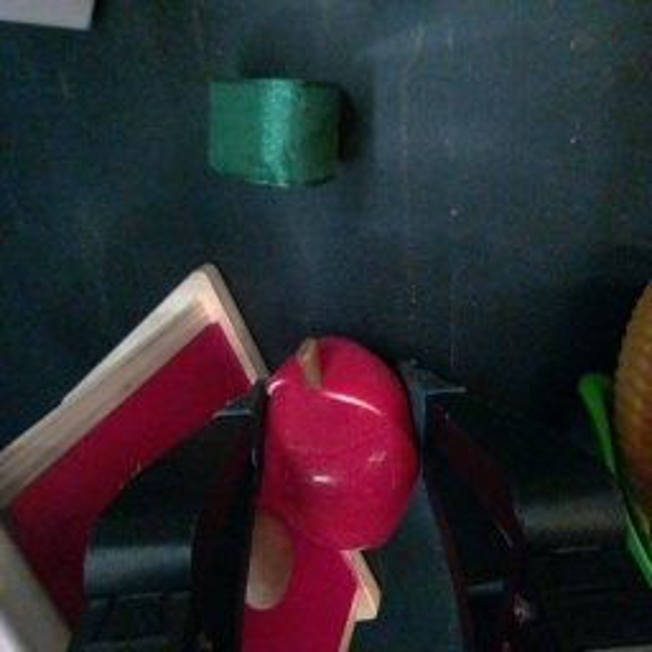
Who is nearer to the camera, the surface at (174, 546) or the surface at (490, 597)?
=> The nearer one is the surface at (174, 546).
Please give distance of the surface at (490, 597) from the surface at (174, 546).
=> Roughly 7.8 centimetres in a straight line.
Estimate depth: the surface at (581, 518).
=> I'd estimate 7.2 centimetres.
Measure how far the surface at (136, 559) and the surface at (581, 518) are from each other.
=> Roughly 8.0 centimetres in a straight line.
From this vantage point, how far off is the surface at (579, 505)?
=> About 7.2 centimetres from the camera.
Where along the depth axis is the surface at (566, 500), counting from the camera?
=> Somewhere near 7.3 centimetres.
Length of the straight line joining the surface at (594, 505) and the surface at (579, 505)?
=> I'd say 0.3 centimetres.
